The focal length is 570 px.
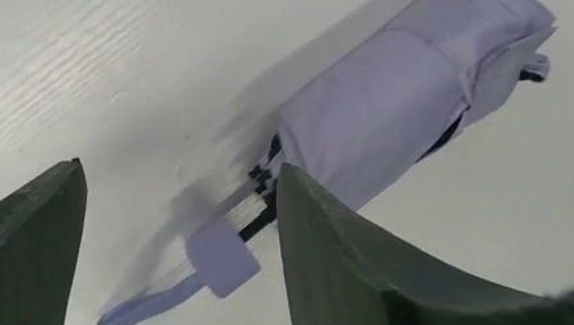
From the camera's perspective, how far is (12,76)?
25.8 cm

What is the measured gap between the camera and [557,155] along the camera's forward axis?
0.35 meters

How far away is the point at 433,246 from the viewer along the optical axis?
332 mm

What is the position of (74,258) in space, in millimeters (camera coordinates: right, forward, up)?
(-52, 137, -24)

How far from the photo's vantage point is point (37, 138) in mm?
266

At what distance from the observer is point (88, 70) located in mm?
268

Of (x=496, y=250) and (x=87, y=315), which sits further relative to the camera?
(x=496, y=250)

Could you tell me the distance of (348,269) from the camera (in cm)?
8.4

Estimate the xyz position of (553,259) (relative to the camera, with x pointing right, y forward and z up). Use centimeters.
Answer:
(14.8, 35.4, -5.4)

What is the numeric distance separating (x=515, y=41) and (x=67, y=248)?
21.8cm

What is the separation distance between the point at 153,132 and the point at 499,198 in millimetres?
195

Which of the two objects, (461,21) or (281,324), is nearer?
(461,21)

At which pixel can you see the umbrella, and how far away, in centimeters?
(411,98), 25.7 centimeters

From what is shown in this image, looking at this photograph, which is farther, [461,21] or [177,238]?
[177,238]

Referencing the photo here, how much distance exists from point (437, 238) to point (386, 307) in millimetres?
277

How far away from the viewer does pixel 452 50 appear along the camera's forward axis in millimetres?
260

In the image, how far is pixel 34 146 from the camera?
0.27m

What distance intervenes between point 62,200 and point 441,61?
18.7 centimetres
